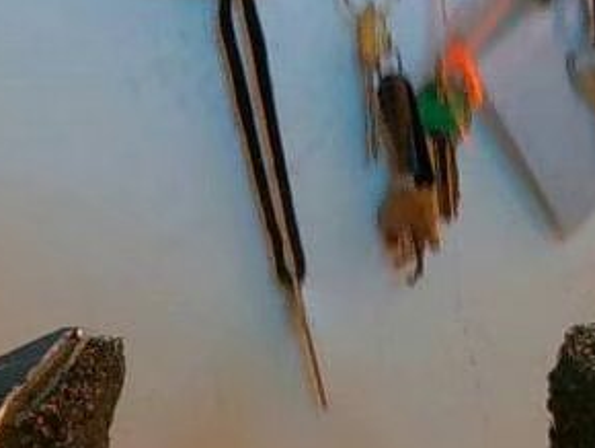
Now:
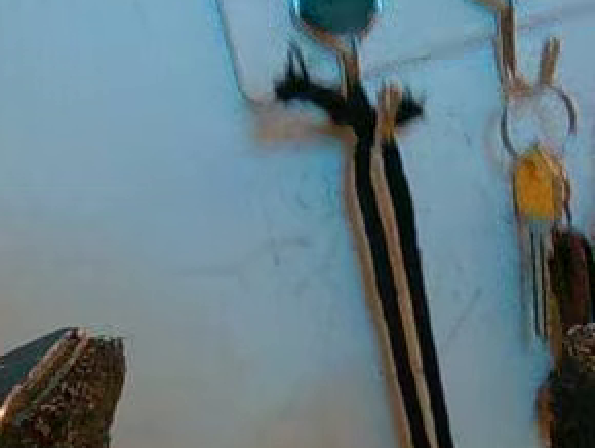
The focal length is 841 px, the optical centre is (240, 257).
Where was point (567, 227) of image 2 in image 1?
[390, 69]
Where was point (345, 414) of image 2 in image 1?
[215, 202]
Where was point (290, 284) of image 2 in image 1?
[171, 98]
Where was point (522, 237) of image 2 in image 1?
[363, 77]
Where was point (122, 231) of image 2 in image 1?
[43, 47]
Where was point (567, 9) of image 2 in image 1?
out of view
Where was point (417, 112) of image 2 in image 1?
out of view
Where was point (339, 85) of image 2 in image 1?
out of view
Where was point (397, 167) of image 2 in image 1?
[253, 12]
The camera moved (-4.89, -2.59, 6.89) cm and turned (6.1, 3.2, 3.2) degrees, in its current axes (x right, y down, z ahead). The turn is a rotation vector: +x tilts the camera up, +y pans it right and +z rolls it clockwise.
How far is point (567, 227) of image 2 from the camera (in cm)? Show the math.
Match in image 1: (390, 69)
Lens distortion: small
Corrected for the turn = (390, 69) rotated by (-6.1, -3.2, -3.2) degrees = (332, 156)
Disparity in x = 332 - 567 = -235 px
Pixels from centre = 332 - 240 = 92 px
Depth = (focal length × move right - pixels from centre × move ahead) / disparity = (841 × (-4.89) - 92 × 6.89) / (-235) = (-4112.49 - 633.88) / (-235) = -4746.37 / (-235) = 20.2 cm
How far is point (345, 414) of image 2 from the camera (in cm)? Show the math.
Match in image 1: (215, 202)
Lens distortion: small
Corrected for the turn = (215, 202) rotated by (-6.1, -3.2, -3.2) degrees = (167, 294)
Disparity in x = 167 - 345 = -178 px
Pixels from centre = 167 - 240 = -73 px
Depth = (focal length × move right - pixels from centre × move ahead) / disparity = (841 × (-4.89) - (-73) × 6.89) / (-178) = (-4112.49 - (-502.97)) / (-178) = -3609.52 / (-178) = 20.3 cm
